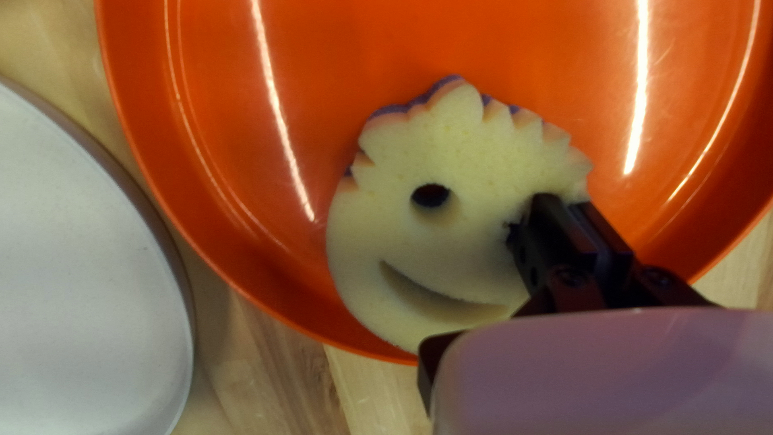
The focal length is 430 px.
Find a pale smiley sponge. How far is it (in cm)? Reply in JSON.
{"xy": [460, 154], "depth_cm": 14.5}
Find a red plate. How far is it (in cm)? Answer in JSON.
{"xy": [251, 80], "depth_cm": 17.2}
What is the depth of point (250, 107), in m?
0.176
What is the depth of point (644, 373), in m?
0.069
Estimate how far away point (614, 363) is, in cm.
7.0
